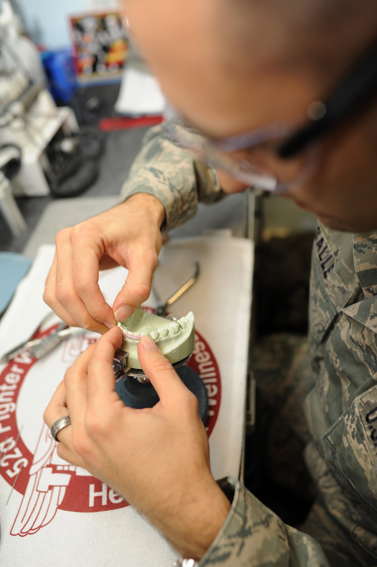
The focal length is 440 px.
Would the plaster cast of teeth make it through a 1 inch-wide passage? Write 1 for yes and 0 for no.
0
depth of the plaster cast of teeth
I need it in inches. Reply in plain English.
The plaster cast of teeth sits about 14.7 inches away.
